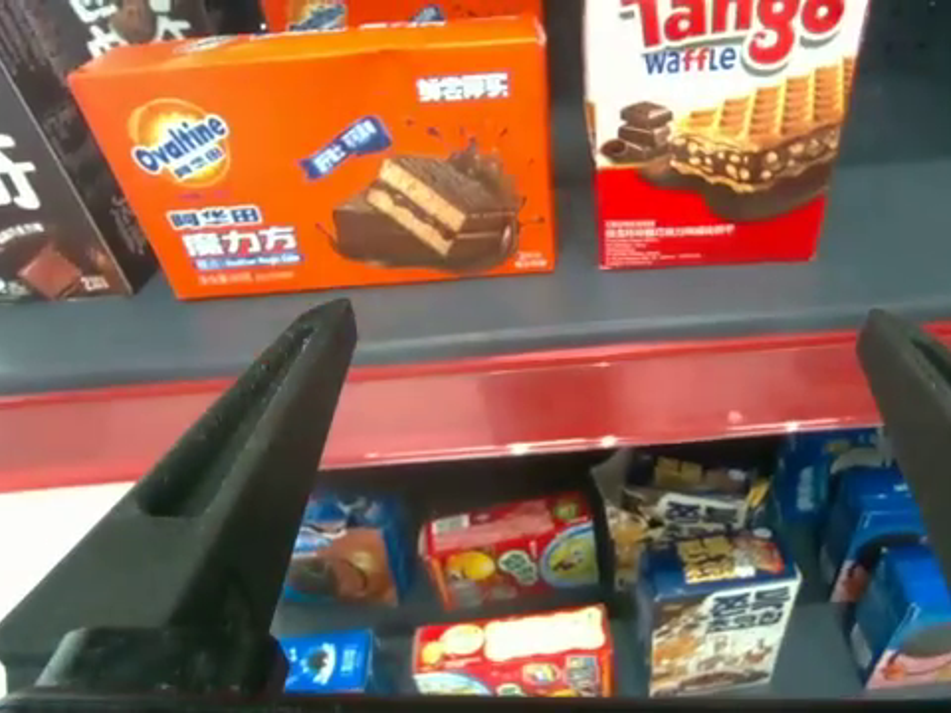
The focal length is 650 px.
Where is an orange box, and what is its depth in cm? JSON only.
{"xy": [327, 157], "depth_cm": 25.8}
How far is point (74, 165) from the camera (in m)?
0.274
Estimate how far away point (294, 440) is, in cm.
10.0
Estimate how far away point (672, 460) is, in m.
0.550
